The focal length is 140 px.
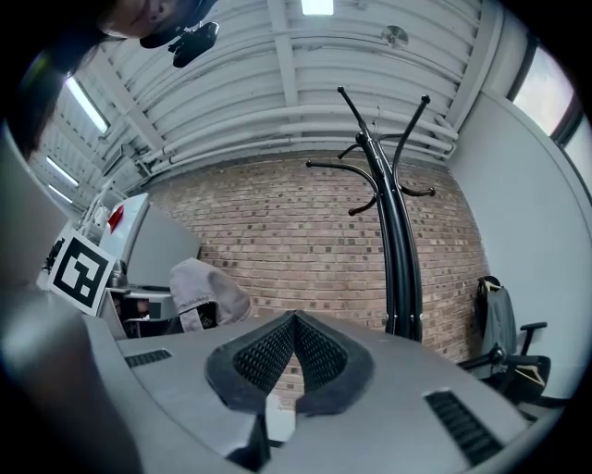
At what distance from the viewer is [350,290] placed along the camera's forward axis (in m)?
0.800

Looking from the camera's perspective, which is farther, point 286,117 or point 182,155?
point 182,155

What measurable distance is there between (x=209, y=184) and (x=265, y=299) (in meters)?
1.278

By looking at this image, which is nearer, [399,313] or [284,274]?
[399,313]

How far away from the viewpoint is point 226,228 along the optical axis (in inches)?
41.00

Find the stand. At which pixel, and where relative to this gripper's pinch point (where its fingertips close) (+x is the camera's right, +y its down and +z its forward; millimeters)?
(394, 231), offset (181, -67, 115)

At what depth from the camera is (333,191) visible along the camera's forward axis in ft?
3.543

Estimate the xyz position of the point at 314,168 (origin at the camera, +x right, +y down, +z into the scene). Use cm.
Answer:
(16.2, -66.3, 120.2)

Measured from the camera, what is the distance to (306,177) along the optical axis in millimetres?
1162

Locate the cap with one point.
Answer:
[203,294]

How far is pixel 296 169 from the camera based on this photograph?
1.212 m

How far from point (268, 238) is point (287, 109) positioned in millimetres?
1107

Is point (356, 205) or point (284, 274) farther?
point (356, 205)

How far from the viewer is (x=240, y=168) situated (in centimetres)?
130.4

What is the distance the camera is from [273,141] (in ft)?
3.947

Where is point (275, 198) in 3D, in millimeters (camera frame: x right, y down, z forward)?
(-180, -335, 1102)

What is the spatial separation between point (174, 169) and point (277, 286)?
85.57 inches

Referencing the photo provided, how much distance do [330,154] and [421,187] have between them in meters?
0.956

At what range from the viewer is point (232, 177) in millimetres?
1266
